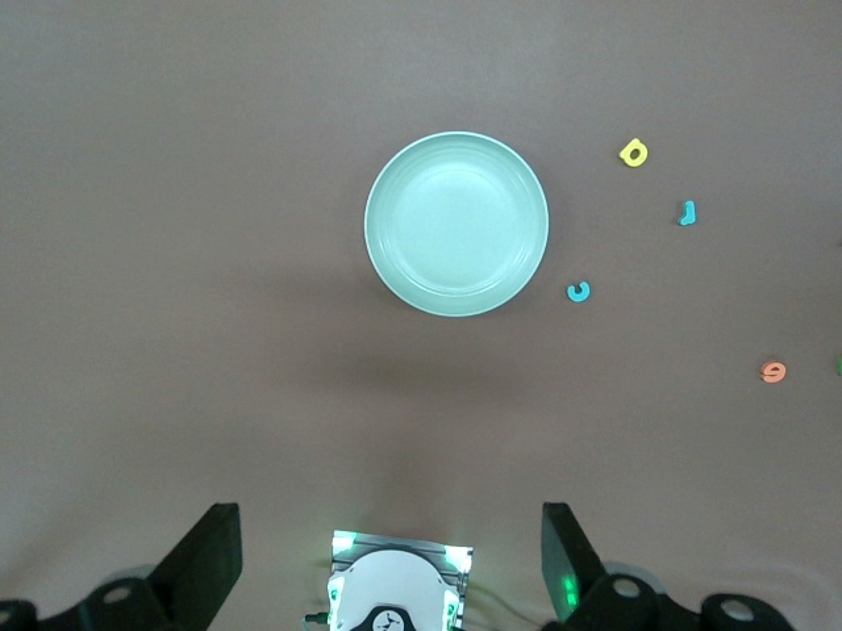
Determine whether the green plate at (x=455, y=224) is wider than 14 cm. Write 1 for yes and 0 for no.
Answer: 1
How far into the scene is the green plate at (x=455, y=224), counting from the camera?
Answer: 56.3 cm.
